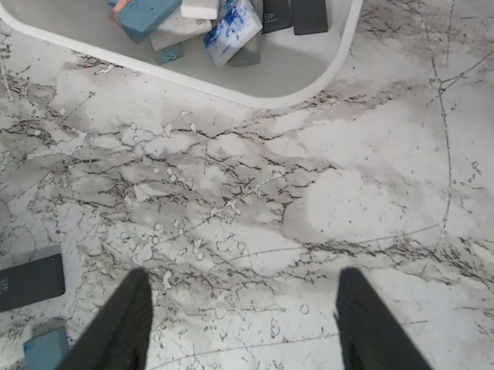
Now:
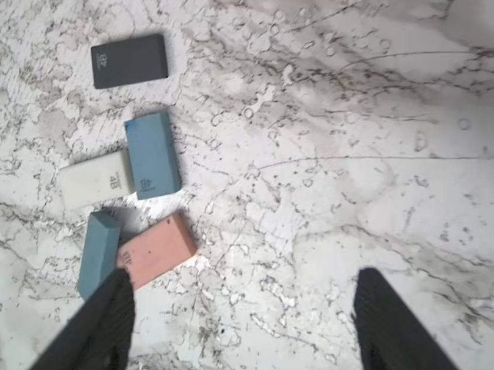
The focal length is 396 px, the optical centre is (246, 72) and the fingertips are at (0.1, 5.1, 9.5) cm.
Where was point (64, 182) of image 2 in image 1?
out of view
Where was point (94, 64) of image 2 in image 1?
out of view
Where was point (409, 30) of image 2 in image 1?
[257, 233]
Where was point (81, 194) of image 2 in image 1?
out of view
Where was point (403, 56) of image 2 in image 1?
[255, 255]
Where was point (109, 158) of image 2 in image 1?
out of view
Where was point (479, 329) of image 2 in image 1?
out of view
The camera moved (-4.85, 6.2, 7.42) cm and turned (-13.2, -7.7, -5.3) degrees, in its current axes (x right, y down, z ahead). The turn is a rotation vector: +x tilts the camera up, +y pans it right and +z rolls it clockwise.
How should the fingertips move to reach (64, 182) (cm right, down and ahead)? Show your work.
Same point in image 1: out of view, so can't triangulate
Depth: about 24.4 cm
Right of the camera: about -11.2 cm
Down from the camera: about 6.4 cm
Offset = (right, down, depth) - fingertips = (-11.2, 6.4, 24.4) - (0.1, 5.1, 9.5) = (-11.3, 1.3, 14.9) cm
Between the fingers? no
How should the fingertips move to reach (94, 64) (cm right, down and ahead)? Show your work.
Same point in image 1: out of view, so can't triangulate
Depth: about 24.3 cm
Right of the camera = (x - centre x) * depth / focal length = (94 - 246) * 24.3 / 396 = -9.3 cm
Down from the camera = (y - centre y) * depth / focal length = (64 - 72) * 24.3 / 396 = -0.5 cm
Offset = (right, down, depth) - fingertips = (-9.3, -0.5, 24.3) - (0.1, 5.1, 9.5) = (-9.4, -5.6, 14.8) cm
Between the fingers? no
